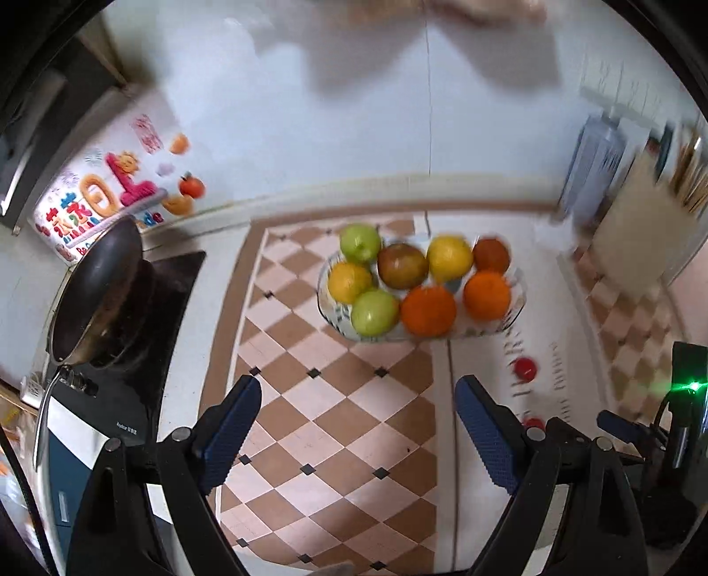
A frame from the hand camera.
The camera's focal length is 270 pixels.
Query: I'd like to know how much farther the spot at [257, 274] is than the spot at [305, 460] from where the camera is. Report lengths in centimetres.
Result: approximately 15.5 cm
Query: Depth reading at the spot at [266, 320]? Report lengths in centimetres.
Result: approximately 37.7 cm
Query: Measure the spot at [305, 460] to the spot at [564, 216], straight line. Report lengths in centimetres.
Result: approximately 58.0 cm
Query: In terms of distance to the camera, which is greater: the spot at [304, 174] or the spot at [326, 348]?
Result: the spot at [304, 174]
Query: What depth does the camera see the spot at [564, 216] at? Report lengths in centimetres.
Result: approximately 38.3 cm
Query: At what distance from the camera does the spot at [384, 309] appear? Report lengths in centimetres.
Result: approximately 29.8 cm
